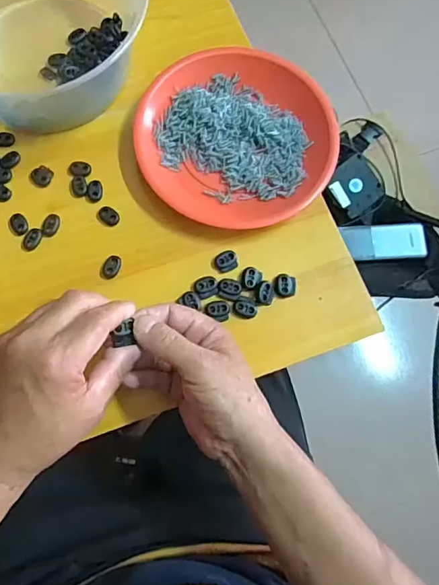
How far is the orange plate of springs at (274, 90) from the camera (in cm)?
46.0
